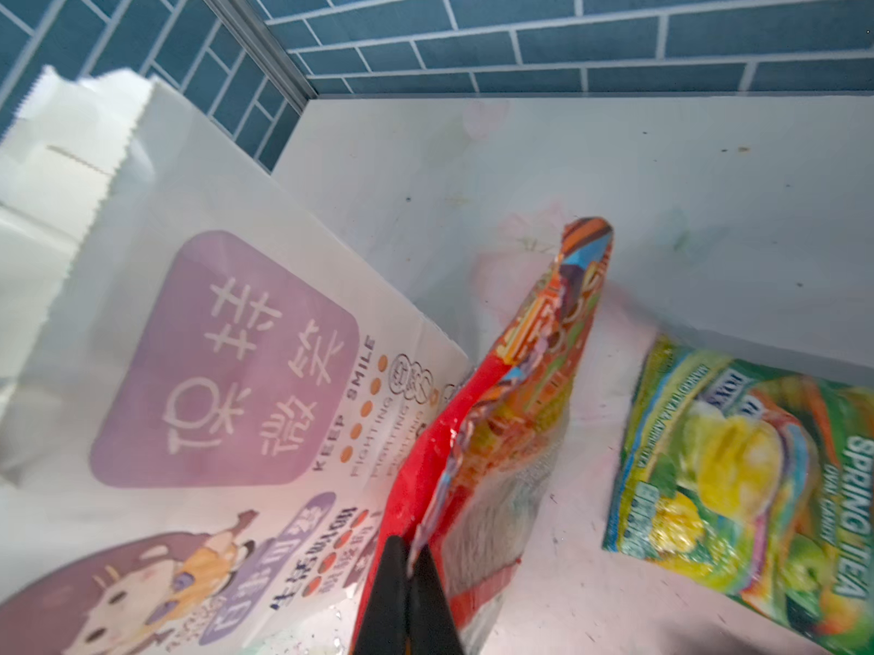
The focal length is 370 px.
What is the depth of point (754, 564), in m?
0.183
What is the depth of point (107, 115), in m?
0.089
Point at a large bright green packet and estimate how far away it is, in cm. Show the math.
Location: (766, 496)
Edge pixels: (754, 609), (811, 377)
Apparent size = √((811 - 754)² + (609 - 377)²) = 239 px
Physical size ≈ 11.8 cm
Depth = focal length · physical size / apparent size = 370 · 11.8 / 239 = 18.3 cm
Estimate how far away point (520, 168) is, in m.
0.354
